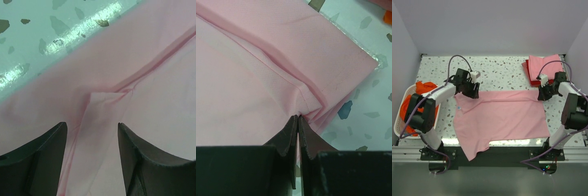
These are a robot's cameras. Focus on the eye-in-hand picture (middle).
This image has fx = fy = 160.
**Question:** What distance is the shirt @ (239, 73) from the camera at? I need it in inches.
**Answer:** 7.0

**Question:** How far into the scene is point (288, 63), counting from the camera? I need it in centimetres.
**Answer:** 16.1

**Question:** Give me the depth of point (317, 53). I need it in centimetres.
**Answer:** 15.1

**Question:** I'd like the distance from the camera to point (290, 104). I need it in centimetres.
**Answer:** 16.6

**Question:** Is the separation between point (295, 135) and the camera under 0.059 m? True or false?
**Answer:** False.

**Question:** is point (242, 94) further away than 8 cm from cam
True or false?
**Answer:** True.

